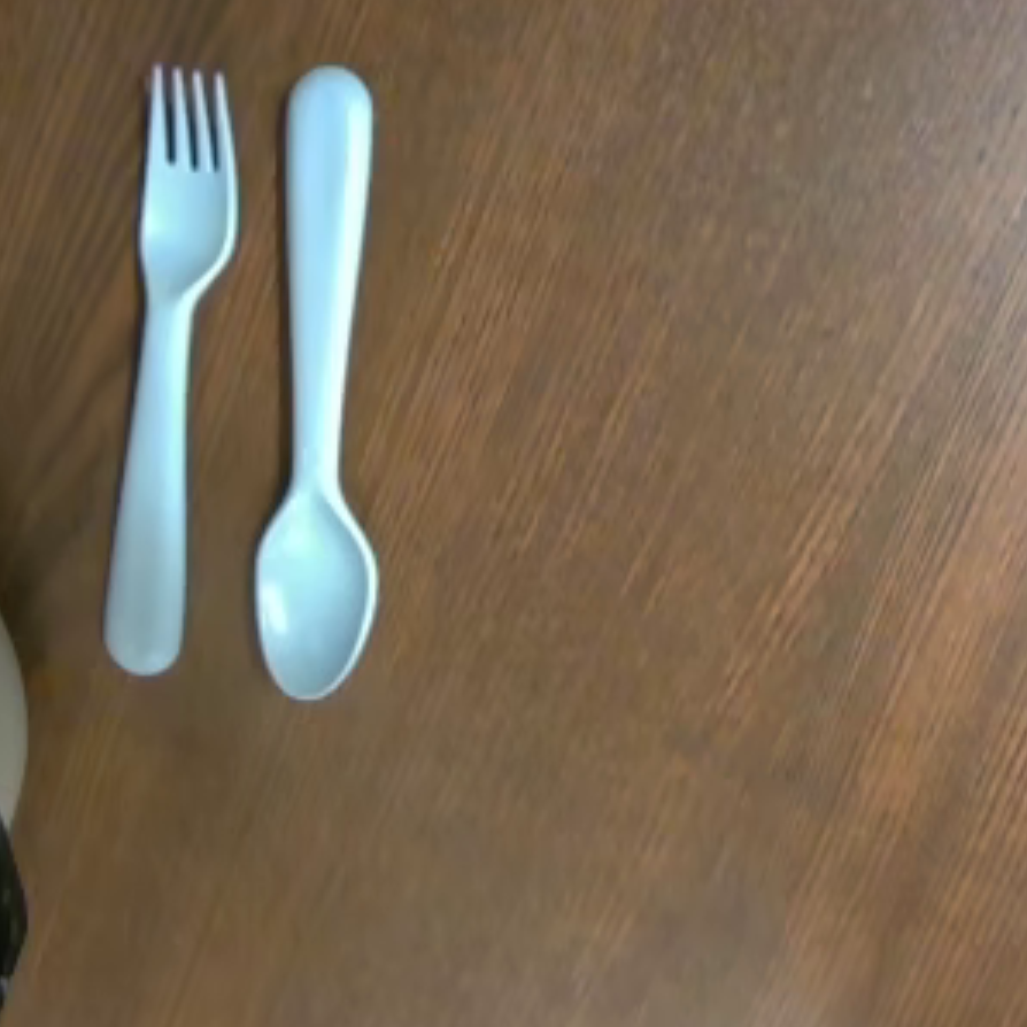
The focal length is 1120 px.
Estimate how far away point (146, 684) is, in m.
0.316
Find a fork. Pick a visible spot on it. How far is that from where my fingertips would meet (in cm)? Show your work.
Where the fingertips would meet: pixel (552, 868), depth ~ 9.5 cm
Fork: pixel (187, 236), depth ~ 29.0 cm
Ahead = object depth - fingertip depth = 29.0 - 9.5 = 19.5 cm
Right of the fingertips ~ -9.5 cm
Down from the fingertips ~ -9.2 cm
Total distance = sqrt(ahead**2 + right**2 + down**2) = sqrt(19.5**2 + (-9.5)**2 + (-9.2)**2) = 23.6 cm
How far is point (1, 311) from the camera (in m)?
0.305
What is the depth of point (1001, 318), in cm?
27.1
